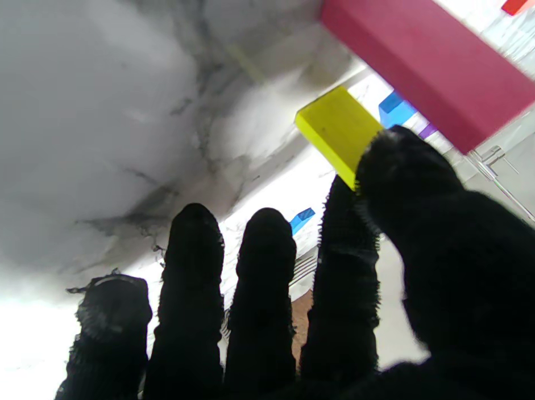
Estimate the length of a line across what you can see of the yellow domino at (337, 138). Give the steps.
Real span ≈ 2.0 cm
Edge pixels: (321, 153), (368, 112)
Span in the image = √((368 − 321)² + (153 − 112)²) = 62 px
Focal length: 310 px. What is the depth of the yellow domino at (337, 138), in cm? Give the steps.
Depth = focal length × real span ÷ span in the image = 310 × 2.0 ÷ 62 = 10.0 cm
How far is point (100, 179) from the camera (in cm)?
7.0
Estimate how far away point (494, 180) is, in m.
0.746
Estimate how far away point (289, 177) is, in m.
0.157
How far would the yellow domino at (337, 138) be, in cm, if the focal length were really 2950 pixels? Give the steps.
Depth = focal length × real span ÷ span in the image = 2950 × 2.0 ÷ 62 = 95.2 cm
